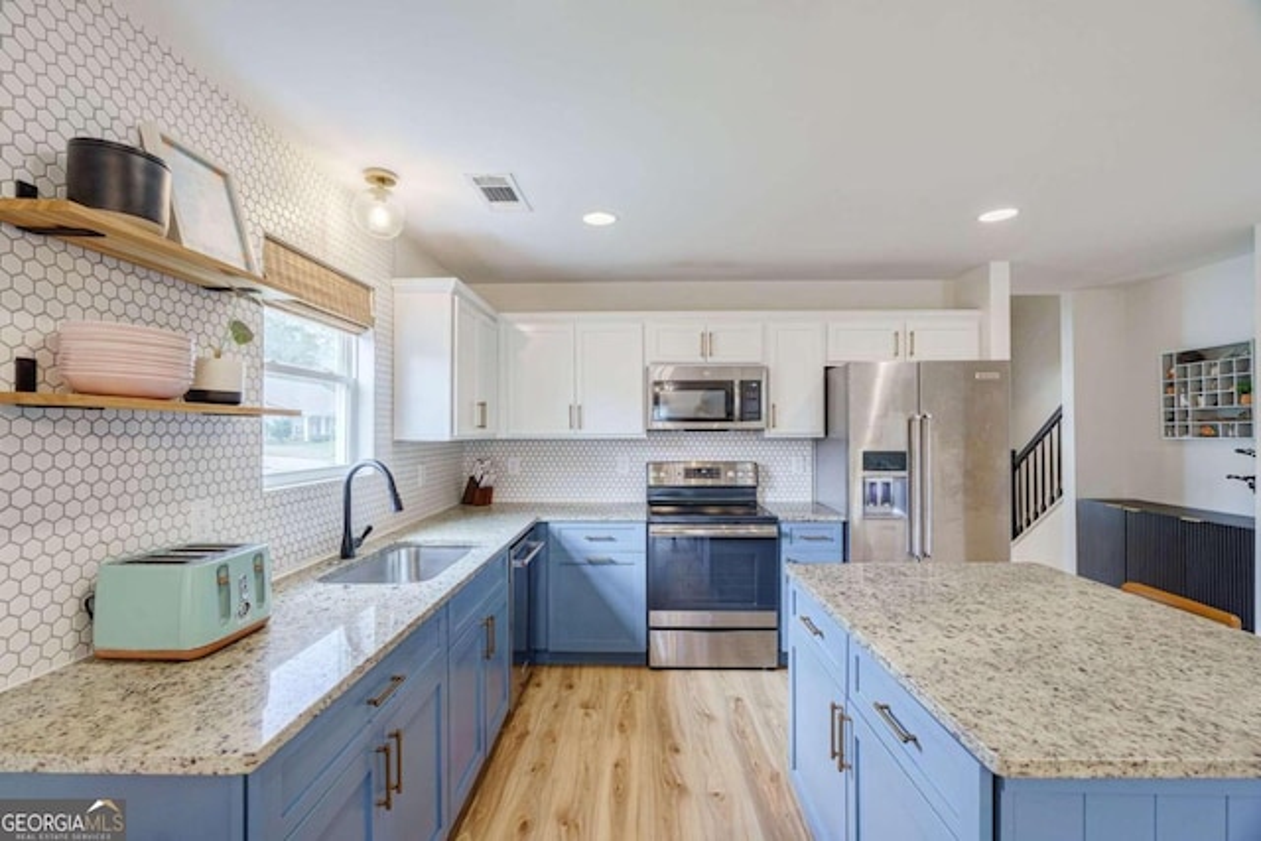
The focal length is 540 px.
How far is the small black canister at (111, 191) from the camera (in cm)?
116.0
